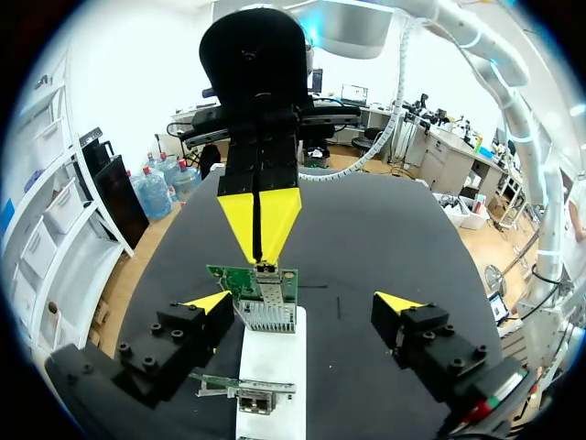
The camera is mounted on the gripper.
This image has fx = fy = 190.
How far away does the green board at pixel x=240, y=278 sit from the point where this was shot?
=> Looks like 13.2 cm.
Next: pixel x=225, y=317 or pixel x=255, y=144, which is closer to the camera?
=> Pixel x=225, y=317, by the look of it.
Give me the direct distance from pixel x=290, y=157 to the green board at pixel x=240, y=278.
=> 9.1 cm or so.
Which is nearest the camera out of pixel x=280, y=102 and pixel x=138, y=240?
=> I'd say pixel x=280, y=102.
